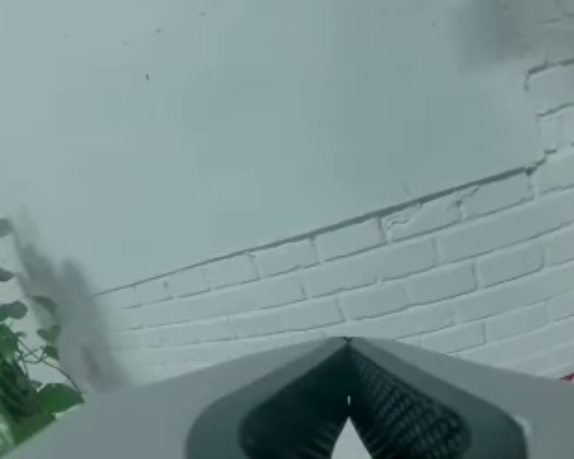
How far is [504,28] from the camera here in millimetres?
249

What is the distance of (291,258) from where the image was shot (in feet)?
1.650

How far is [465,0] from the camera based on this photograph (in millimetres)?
257

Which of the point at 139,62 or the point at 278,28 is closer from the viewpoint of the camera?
the point at 278,28

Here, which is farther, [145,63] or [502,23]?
[145,63]

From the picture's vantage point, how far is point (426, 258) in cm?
40.8

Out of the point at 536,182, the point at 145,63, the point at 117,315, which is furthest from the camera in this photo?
the point at 117,315

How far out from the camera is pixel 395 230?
1.356 feet

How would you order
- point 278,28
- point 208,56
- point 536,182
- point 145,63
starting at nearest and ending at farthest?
point 536,182 < point 278,28 < point 208,56 < point 145,63

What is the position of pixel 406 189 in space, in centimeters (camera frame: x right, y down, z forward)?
(17.3, -5.8, 38.1)

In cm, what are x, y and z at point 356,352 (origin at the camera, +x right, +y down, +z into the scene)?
(2.4, 4.5, 9.6)

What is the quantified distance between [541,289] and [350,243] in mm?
346

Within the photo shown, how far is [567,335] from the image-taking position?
0.347 metres

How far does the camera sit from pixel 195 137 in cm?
49.1

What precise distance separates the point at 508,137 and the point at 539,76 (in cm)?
10.4

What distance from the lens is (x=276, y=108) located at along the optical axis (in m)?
0.416

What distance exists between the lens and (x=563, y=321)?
1.123 feet

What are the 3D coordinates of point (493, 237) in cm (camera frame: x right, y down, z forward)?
(31.4, 1.8, 35.4)

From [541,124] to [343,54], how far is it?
1.013 ft

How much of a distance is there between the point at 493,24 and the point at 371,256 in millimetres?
401

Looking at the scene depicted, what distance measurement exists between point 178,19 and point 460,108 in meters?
0.501

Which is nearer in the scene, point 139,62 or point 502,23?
point 502,23

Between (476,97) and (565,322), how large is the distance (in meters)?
0.446
